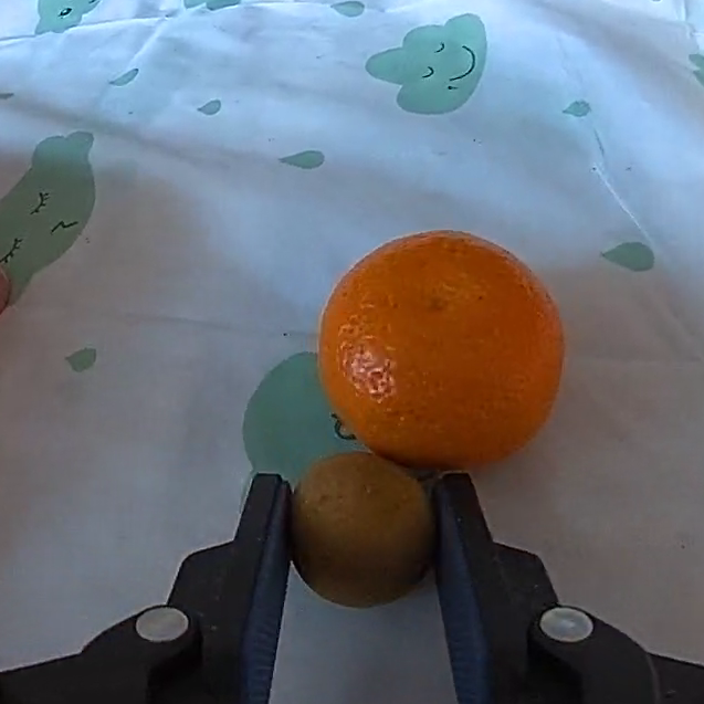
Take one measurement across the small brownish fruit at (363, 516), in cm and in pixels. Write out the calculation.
Actual size ≈ 2.7 cm
Edge pixels: (363, 451), (363, 608)
Size in the image = 608 - 451 = 157 px
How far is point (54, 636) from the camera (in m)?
0.115
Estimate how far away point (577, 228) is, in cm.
17.4
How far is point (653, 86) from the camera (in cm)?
20.0
